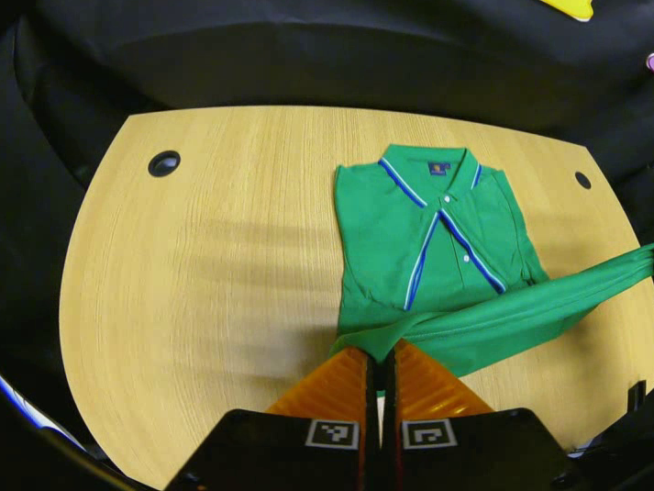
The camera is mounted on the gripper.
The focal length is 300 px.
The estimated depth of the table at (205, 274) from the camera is 33 cm.
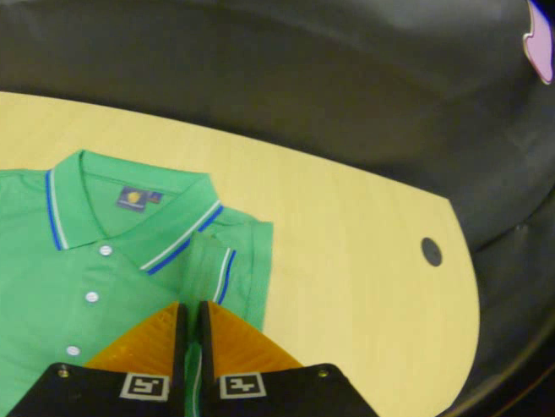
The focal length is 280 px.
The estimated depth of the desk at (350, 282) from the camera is 27 cm.
